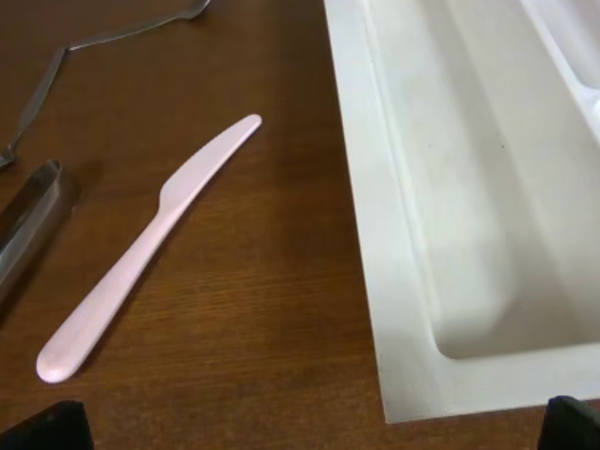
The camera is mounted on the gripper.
Fingertips to the pink knife @ [61, 358], what's the distance? Give it in meters. -> Around 0.17m, I'd say.
